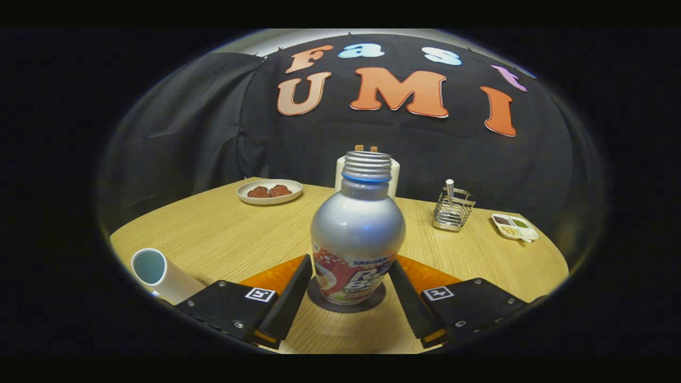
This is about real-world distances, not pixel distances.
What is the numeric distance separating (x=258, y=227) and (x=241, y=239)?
0.060 meters

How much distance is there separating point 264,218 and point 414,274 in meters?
0.374

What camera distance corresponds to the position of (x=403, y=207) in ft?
1.662

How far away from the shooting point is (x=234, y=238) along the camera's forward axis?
279 mm

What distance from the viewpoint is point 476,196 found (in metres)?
0.577

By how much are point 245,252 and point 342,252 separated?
9.35 inches

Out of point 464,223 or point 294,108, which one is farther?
point 294,108

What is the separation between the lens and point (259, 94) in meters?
0.724

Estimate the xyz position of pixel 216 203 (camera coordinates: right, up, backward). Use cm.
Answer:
(-41.2, -3.2, -42.9)

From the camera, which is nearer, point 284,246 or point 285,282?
point 285,282

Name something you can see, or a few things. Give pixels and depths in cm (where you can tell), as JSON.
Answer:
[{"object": "white container", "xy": [394, 175]}, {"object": "small white divided dish", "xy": [514, 227]}, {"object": "wooden table", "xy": [223, 234], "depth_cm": 28.2}, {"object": "white cup", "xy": [159, 274]}, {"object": "white plate", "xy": [270, 191], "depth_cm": 53.6}, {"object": "metal wire rack", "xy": [453, 210]}]

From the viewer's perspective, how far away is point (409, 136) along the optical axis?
610 mm

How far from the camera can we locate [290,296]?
0.080 m

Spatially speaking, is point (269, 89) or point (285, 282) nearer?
point (285, 282)

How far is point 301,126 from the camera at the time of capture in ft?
2.487

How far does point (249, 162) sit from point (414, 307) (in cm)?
104.3

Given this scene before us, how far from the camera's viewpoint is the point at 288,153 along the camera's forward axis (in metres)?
0.831

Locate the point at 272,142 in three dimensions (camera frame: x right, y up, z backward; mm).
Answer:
(-404, 329, -848)
